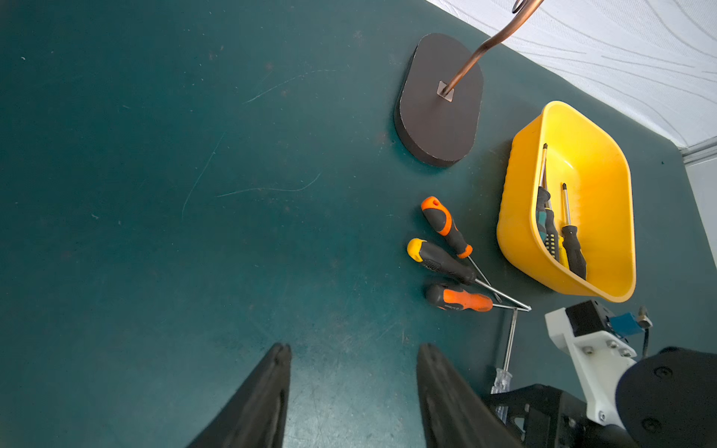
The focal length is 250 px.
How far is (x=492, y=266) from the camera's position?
0.322m

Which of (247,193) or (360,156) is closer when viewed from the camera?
(247,193)

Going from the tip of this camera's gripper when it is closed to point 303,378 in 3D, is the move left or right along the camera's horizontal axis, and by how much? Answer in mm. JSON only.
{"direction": "left", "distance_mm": 47}

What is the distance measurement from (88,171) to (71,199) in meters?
0.026

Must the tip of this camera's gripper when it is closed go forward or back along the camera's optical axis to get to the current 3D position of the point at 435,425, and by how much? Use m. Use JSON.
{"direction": "back", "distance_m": 0.017}

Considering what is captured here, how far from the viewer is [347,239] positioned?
10.74 inches

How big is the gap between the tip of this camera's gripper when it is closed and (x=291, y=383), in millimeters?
162

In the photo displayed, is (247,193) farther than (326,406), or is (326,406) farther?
(247,193)

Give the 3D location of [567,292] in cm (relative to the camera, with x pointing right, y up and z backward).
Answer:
(26.2, -8.6, -31.0)

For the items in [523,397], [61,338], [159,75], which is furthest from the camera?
[159,75]

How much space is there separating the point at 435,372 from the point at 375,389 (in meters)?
0.191

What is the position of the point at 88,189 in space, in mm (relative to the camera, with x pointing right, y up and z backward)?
(-231, 24, -215)

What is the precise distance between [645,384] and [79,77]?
0.510 metres

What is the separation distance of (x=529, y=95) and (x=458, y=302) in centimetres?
39.1

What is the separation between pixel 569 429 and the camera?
0.188 meters

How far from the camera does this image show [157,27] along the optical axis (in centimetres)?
27.5

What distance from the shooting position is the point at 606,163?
38.0cm

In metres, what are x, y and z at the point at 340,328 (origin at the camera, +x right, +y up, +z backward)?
(-0.015, -0.100, -0.246)

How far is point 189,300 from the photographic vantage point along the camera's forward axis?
0.215 meters

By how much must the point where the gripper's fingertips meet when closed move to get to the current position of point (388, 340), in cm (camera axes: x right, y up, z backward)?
(3.4, -6.6, -16.1)

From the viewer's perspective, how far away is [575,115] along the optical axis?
35.8 centimetres

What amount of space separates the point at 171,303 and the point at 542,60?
2.222 ft

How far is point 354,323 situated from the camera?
25.1 centimetres

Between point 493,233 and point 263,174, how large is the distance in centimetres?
29.9

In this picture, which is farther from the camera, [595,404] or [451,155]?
[451,155]

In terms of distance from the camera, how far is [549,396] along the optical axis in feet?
0.660

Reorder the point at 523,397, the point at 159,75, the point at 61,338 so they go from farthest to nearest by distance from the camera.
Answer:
the point at 159,75 > the point at 523,397 > the point at 61,338
